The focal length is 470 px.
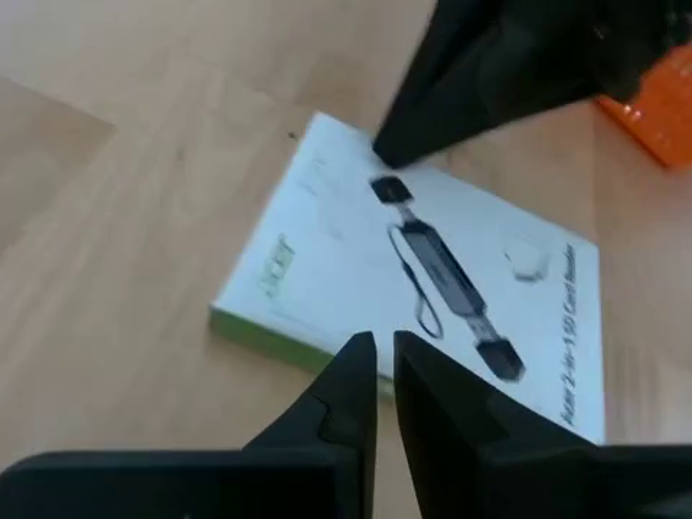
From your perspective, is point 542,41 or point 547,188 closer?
point 542,41

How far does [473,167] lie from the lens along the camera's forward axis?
19.4 centimetres

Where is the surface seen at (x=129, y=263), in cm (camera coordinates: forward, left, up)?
(13.0, 6.1, -0.1)

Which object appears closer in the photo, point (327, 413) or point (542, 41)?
point (327, 413)

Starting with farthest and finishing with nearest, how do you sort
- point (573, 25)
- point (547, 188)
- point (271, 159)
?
point (547, 188) > point (271, 159) > point (573, 25)

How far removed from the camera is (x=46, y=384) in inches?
4.30

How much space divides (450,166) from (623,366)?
9.8 cm

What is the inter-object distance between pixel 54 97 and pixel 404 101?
0.370ft

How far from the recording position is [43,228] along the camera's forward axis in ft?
0.414

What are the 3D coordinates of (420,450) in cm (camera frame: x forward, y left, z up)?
(8.4, -1.3, -3.5)

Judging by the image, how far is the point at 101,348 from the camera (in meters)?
0.117

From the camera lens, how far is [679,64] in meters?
0.219

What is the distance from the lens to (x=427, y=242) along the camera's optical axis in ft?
0.505

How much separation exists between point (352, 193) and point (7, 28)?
0.423 ft

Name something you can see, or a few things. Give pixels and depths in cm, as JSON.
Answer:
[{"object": "printed black adapter", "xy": [450, 290], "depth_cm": 14.7}]

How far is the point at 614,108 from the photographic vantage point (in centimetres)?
24.4

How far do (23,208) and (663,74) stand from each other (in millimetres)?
272

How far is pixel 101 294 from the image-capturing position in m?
0.123
